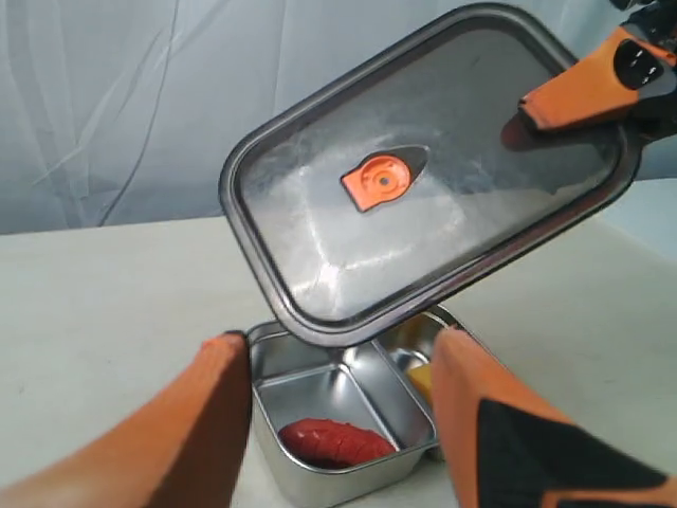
Prompt: Which way and how far, horizontally and vertically, to line the fingers up with the small glossy red sausage? (in centimeters)
Response: The offset is 1.0 centimeters left and 21.0 centimeters down.

Prompt: Given the gripper's current pointing direction, how far ahead of the fingertips is the small glossy red sausage? (in centimeters)
Response: 20.4 centimeters ahead.

